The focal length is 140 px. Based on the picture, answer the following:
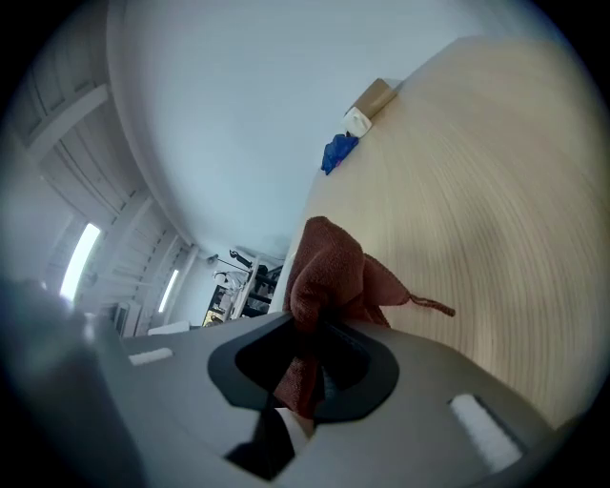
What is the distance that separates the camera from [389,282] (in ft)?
0.37

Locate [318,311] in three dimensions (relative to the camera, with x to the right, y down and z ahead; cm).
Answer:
(0.8, 4.4, 8.6)

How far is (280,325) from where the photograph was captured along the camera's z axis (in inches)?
2.97

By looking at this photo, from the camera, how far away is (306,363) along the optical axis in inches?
3.63

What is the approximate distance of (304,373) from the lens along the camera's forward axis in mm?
93

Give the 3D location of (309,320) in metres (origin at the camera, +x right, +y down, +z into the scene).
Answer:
(0.002, 0.049, 0.083)

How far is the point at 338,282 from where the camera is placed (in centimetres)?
8.9

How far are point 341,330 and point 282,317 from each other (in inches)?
1.45

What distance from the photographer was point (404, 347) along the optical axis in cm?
5.2

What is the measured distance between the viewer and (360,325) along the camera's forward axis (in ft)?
0.25

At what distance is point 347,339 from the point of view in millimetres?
66

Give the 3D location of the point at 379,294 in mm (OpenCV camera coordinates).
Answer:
(63, 45, 113)

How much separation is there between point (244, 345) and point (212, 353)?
0.050 feet

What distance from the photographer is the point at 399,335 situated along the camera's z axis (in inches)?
2.41
